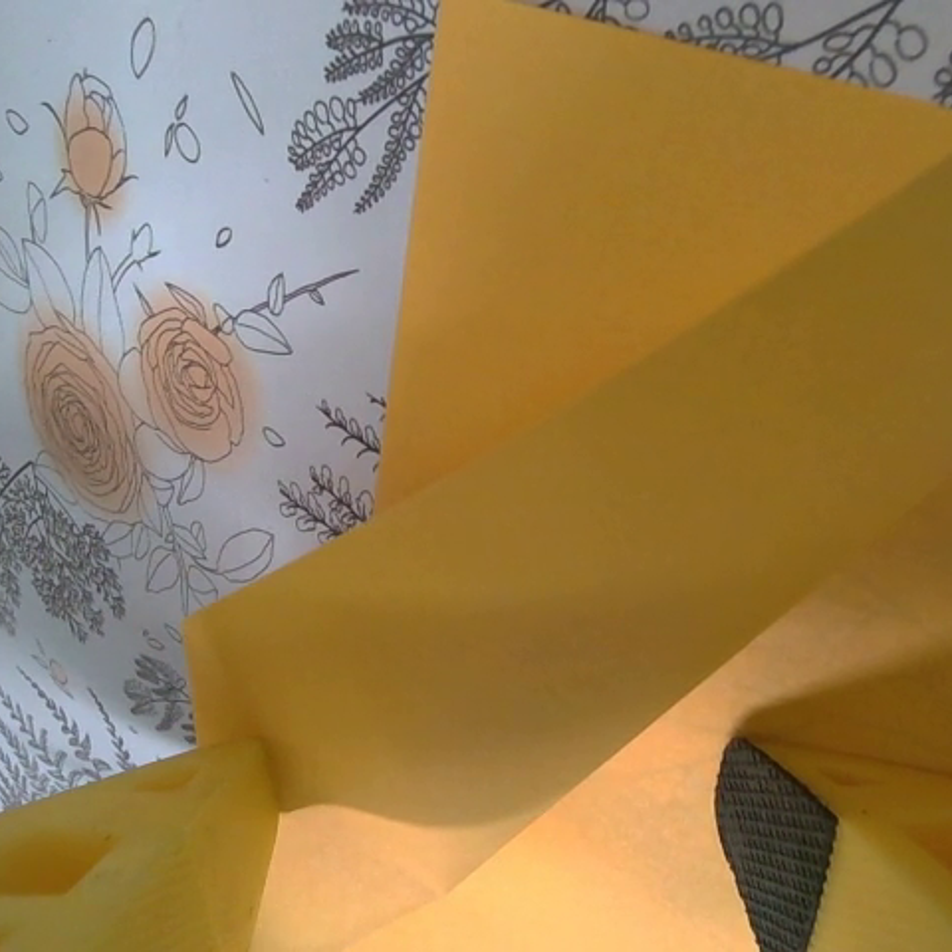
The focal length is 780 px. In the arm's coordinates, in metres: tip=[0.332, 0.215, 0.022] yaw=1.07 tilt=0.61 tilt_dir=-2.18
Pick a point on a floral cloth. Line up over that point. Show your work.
Floral cloth: at (137, 207)
Going straight down, the gripper lands at: (513, 770)
Gap right in the image ≈ -0.076 m
Gap up in the image ≈ 0.063 m
Image right, in the arm's axes = (cos(yaw), sin(yaw)) = (cos(1.07), sin(1.07)) = (0.480, 0.877)
Image up, in the arm's axes = (-sin(yaw), cos(yaw)) = (-0.877, 0.480)
Move = gap right * image right + gap up * image up = -0.076 * (0.480, 0.877) + 0.063 * (-0.877, 0.480) = (-0.092, -0.036) m
Goal = tip + move = (0.332, 0.215) + (-0.092, -0.036) = (0.240, 0.179) m
Distance to move = sqrt((-0.092)^2 + (-0.036)^2) = 0.099 m
Lined up to begin with (within 0.02 m)? 0.099 >= 0.02, so no
